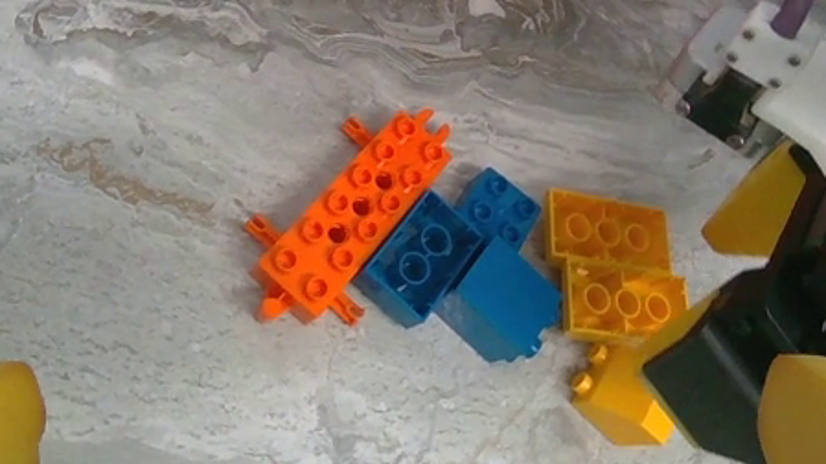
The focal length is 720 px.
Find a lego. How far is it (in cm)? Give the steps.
Location: (429, 249)
Endpoints: (382, 308), (458, 216)
Apparent span = √((458 - 382)² + (308 - 216)²) = 119 px
True span ≈ 5.1 cm
Depth = focal length · true span / apparent span = 720 · 5.1 / 119 = 30.9 cm
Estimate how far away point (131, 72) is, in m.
0.306
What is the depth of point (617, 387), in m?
0.303
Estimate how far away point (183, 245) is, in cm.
28.6
